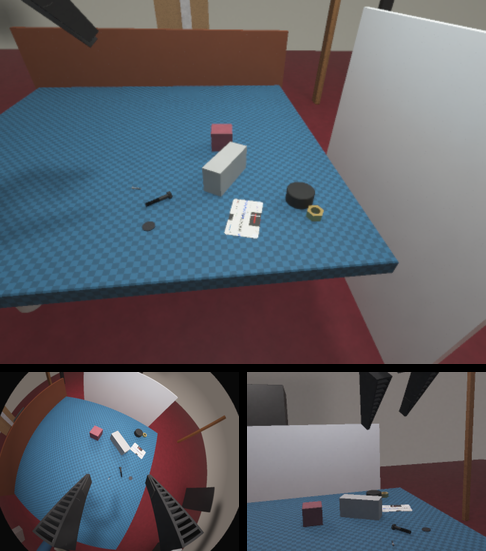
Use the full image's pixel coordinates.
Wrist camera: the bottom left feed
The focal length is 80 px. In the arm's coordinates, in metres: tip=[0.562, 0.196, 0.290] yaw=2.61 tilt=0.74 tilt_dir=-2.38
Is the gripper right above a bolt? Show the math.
Bolt: at (120, 471)
Spot straight below the gripper: (105, 478)
Offset right in the image ≈ 0.071 m
Offset up in the image ≈ 0.034 m
Image right, in the arm's axes = (cos(yaw), sin(yaw)) = (cos(2.61), sin(2.61)) = (-0.862, 0.507)
Image up, in the arm's axes = (-sin(yaw), cos(yaw)) = (-0.507, -0.862)
Move = offset right × image right + offset up × image up = 0.071 × (-0.862, 0.507) + 0.034 × (-0.507, -0.862) = (-0.078, 0.007) m
Goal = tip + move = (0.562, 0.196) + (-0.078, 0.007) = (0.484, 0.203) m
Distance to move = √((-0.078)² + 0.007²) = 0.078 m
Lined up (within 0.02 m)? 0.078 ≥ 0.02, so no
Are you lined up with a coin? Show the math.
Coin: at (130, 478)
Spot straight below the gripper: (105, 478)
Offset right in the image ≈ 0.125 m
Offset up in the image ≈ 0.001 m
Image right, in the arm's axes = (cos(yaw), sin(yaw)) = (cos(2.61), sin(2.61)) = (-0.862, 0.507)
Image up, in the arm's axes = (-sin(yaw), cos(yaw)) = (-0.507, -0.862)
Move = offset right × image right + offset up × image up = 0.125 × (-0.862, 0.507) + 0.001 × (-0.507, -0.862) = (-0.108, 0.063) m
Goal = tip + move = (0.562, 0.196) + (-0.108, 0.063) = (0.454, 0.259) m
Distance to move = √((-0.108)² + 0.063²) = 0.125 m
Lined up (within 0.02 m)? 0.125 ≥ 0.02, so no
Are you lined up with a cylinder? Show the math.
Cylinder: at (138, 433)
Spot straight below the gripper: (105, 478)
Offset right in the image ≈ 0.171 m
Offset up in the image ≈ 0.254 m
Image right, in the arm's axes = (cos(yaw), sin(yaw)) = (cos(2.61), sin(2.61)) = (-0.862, 0.507)
Image up, in the arm's axes = (-sin(yaw), cos(yaw)) = (-0.507, -0.862)
Move = offset right × image right + offset up × image up = 0.171 × (-0.862, 0.507) + 0.254 × (-0.507, -0.862) = (-0.276, -0.132) m
Goal = tip + move = (0.562, 0.196) + (-0.276, -0.132) = (0.286, 0.064) m
Distance to move = √((-0.276)² + (-0.132)²) = 0.306 m
Lined up (within 0.02 m)? 0.306 ≥ 0.02, so no
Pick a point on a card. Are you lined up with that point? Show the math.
Card: at (137, 450)
Spot straight below the gripper: (105, 478)
Offset right in the image ≈ 0.173 m
Offset up in the image ≈ 0.150 m
Image right, in the arm's axes = (cos(yaw), sin(yaw)) = (cos(2.61), sin(2.61)) = (-0.862, 0.507)
Image up, in the arm's axes = (-sin(yaw), cos(yaw)) = (-0.507, -0.862)
Move = offset right × image right + offset up × image up = 0.173 × (-0.862, 0.507) + 0.150 × (-0.507, -0.862) = (-0.225, -0.042) m
Goal = tip + move = (0.562, 0.196) + (-0.225, -0.042) = (0.337, 0.154) m
Distance to move = √((-0.225)² + (-0.042)²) = 0.229 m
Lined up (within 0.02 m)? 0.229 ≥ 0.02, so no
